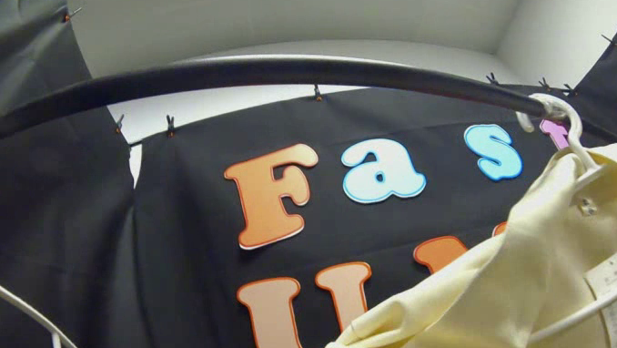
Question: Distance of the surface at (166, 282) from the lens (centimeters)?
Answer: approx. 67.8cm

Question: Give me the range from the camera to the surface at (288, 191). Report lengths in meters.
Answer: approx. 0.817m

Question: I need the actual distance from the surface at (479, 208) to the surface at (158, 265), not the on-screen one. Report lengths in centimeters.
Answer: approx. 91.9cm

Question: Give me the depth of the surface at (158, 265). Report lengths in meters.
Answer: approx. 0.707m

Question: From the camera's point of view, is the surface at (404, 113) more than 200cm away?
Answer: nope

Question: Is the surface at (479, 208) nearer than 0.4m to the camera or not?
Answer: nope

